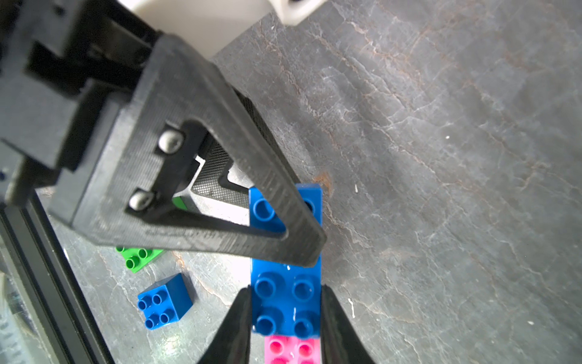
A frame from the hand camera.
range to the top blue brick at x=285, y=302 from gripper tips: 0.6 cm
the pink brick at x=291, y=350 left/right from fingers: right 0.2 cm
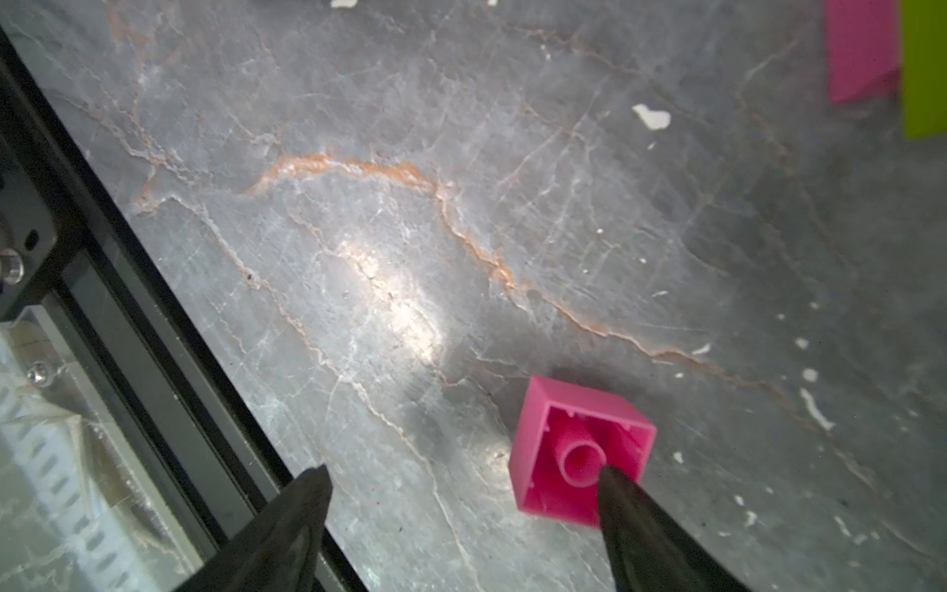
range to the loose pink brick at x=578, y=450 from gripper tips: 3.4 cm
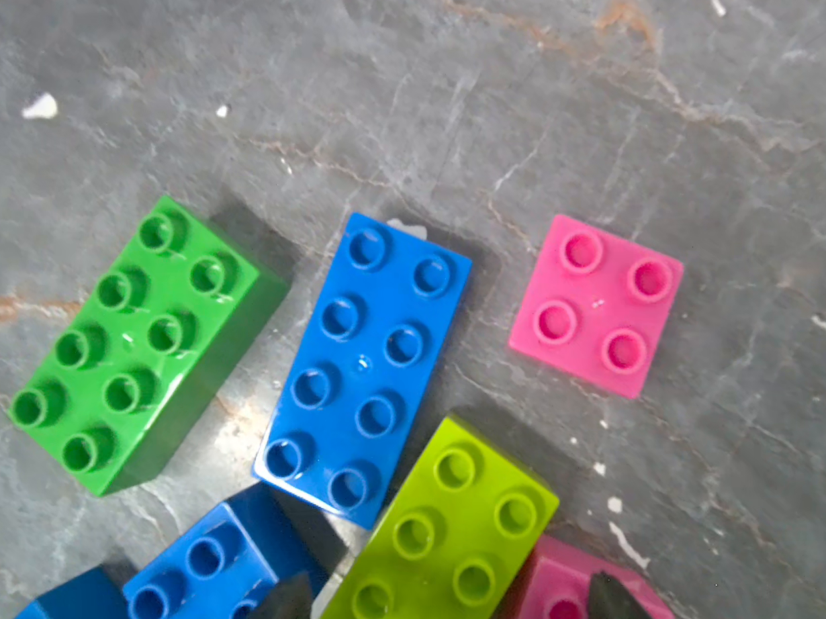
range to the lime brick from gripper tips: 1.1 cm
